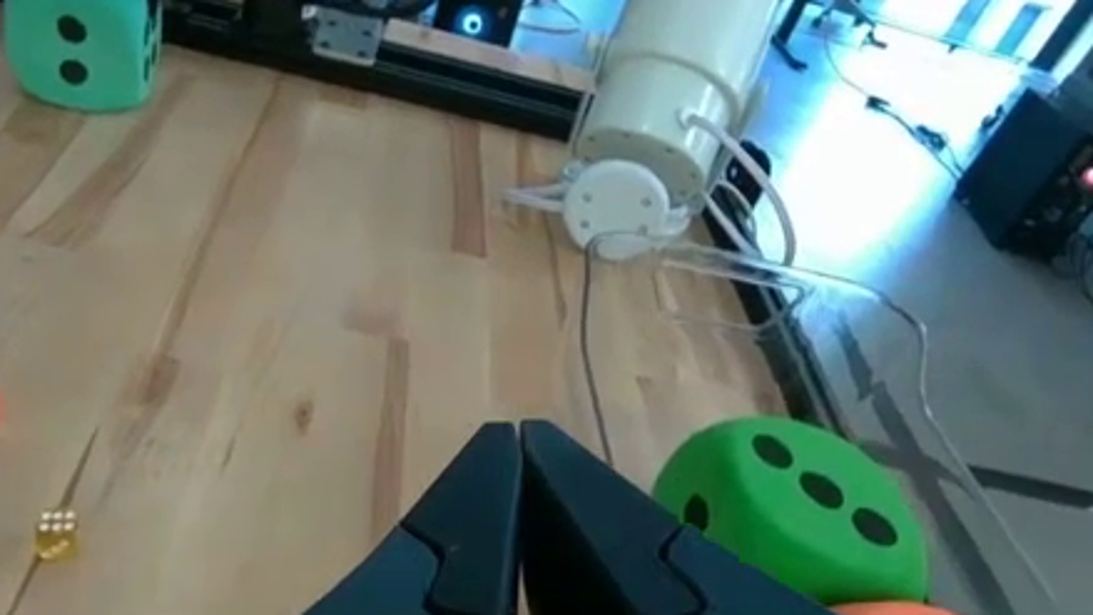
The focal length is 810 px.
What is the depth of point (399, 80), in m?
0.657
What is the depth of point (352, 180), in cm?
54.8
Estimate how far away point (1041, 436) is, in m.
2.129
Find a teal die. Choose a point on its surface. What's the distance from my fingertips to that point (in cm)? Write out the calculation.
Where the fingertips would meet: at (534, 465), depth ≈ 10.9 cm
Teal die: at (80, 33), depth ≈ 49.6 cm
Ahead = object depth - fingertip depth = 49.6 - 10.9 = 38.7 cm
Right of the fingertips ≈ -24.1 cm
Down from the fingertips ≈ -19.9 cm
Distance = sqrt(ahead^2 + right^2 + down^2) = sqrt(38.7^2 + (-24.1)^2 + (-19.9)^2) = 49.7 cm
